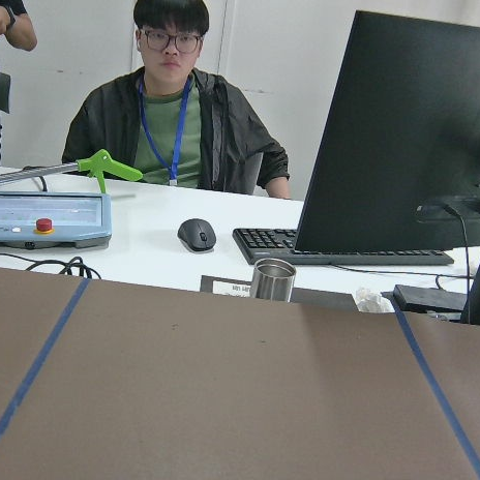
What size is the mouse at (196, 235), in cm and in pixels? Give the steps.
True size ≈ 6.8 cm
Opposite edges: (186, 246), (209, 223)
Apparent size = √((209 − 186)² + (246 − 223)²) = 33 px
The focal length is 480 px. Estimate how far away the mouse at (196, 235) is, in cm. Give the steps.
Distance = focal length × true size / apparent size = 480 × 6.8 / 33 = 98.9 cm
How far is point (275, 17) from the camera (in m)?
2.254
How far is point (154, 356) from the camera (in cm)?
48.8
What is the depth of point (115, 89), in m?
1.353
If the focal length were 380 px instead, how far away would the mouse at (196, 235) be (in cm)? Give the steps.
Distance = focal length × true size / apparent size = 380 × 6.8 / 33 = 78.3 cm
